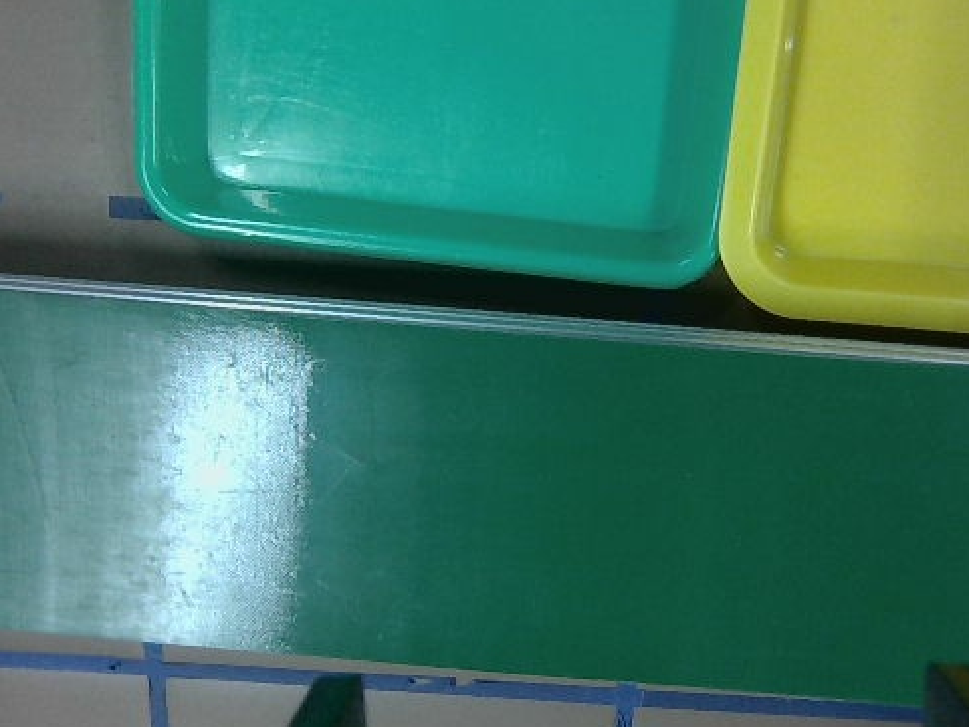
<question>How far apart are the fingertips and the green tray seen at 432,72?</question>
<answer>~30.3 cm.</answer>
